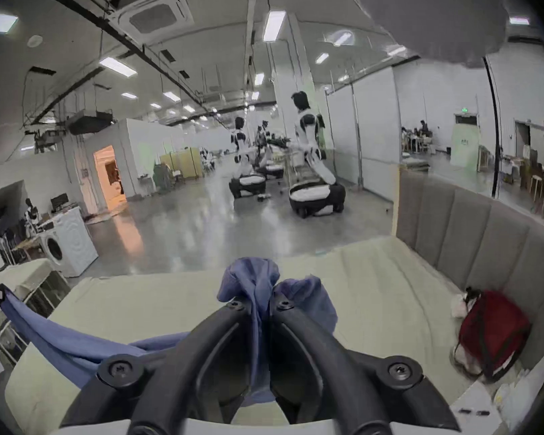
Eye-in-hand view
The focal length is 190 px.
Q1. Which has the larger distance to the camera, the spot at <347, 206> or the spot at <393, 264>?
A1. the spot at <347, 206>

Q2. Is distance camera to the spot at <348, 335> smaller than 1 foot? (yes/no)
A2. no

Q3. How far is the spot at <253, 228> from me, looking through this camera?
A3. ~7.8 feet

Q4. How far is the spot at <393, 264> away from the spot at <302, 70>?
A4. ~19.6 feet

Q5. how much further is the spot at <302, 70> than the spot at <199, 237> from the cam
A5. ~7.0 feet

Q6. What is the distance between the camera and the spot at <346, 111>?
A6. ~9.2 feet

